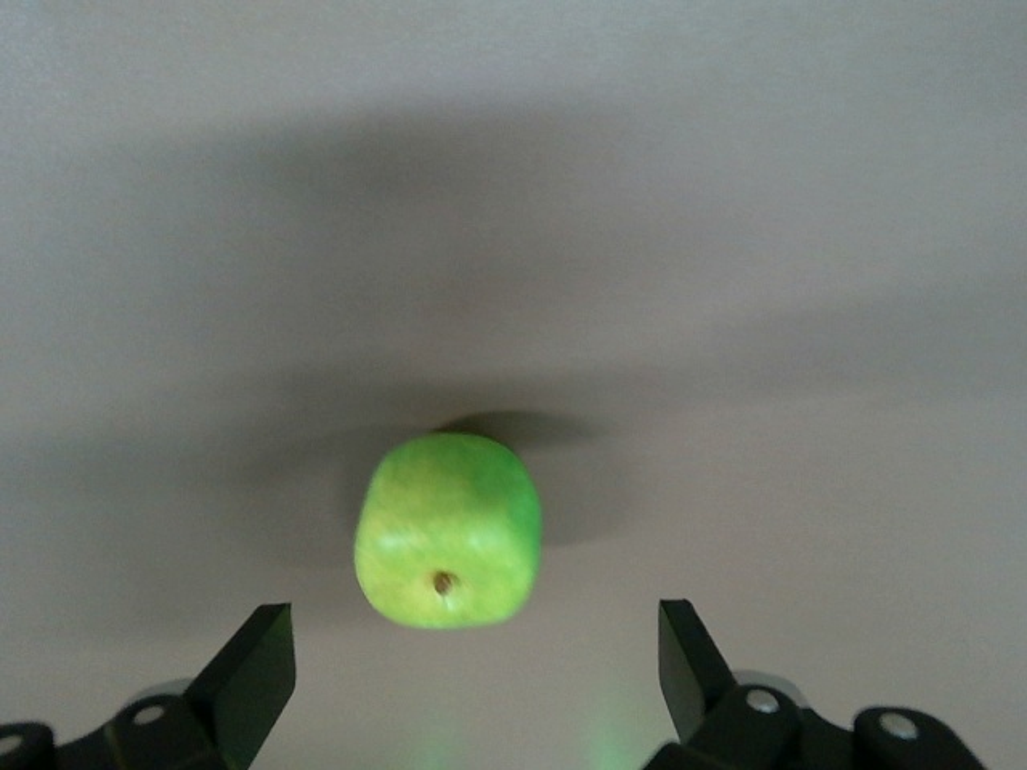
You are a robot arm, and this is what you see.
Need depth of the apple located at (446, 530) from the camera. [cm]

Close to 23.3 cm.

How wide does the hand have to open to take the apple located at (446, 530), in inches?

Roughly 3.0 in.

